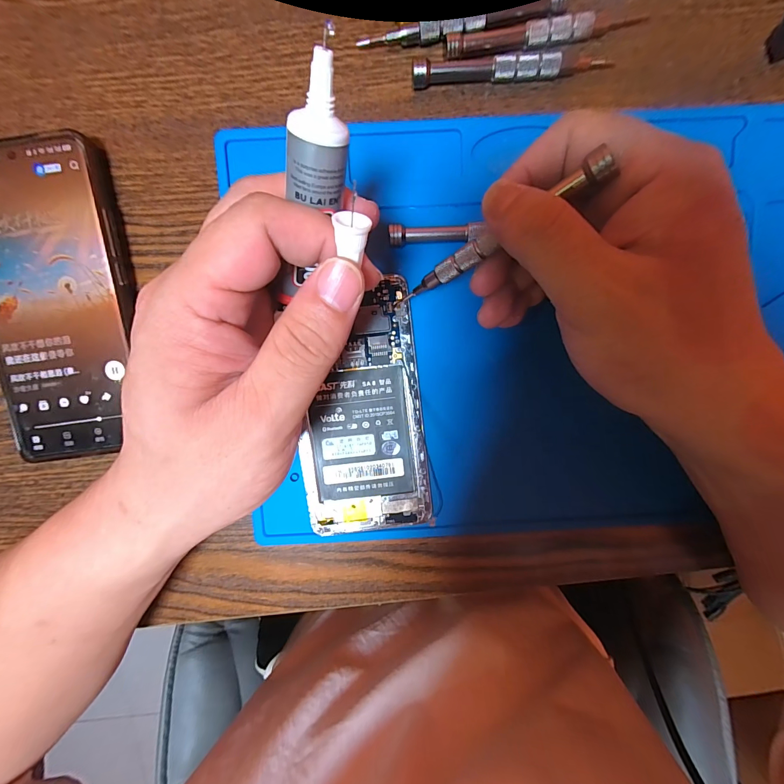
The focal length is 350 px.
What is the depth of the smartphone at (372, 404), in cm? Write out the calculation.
Edges: (385, 275), (413, 524)
True size across the view ≈ 14.1 cm
Size in pixels = √((413 - 385)² + (524 - 275)²) = 251 px
Depth = focal length · true size / size in pixels = 350 · 14.1 / 251 = 19.7 cm
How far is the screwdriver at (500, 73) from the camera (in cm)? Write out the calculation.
Edges: (411, 77), (611, 62)
True size across the view ≈ 10.2 cm
Size in pixels = √((611 - 411)² + (77 - 62)²) = 201 px
Depth = focal length · true size / size in pixels = 350 · 10.2 / 201 = 17.8 cm
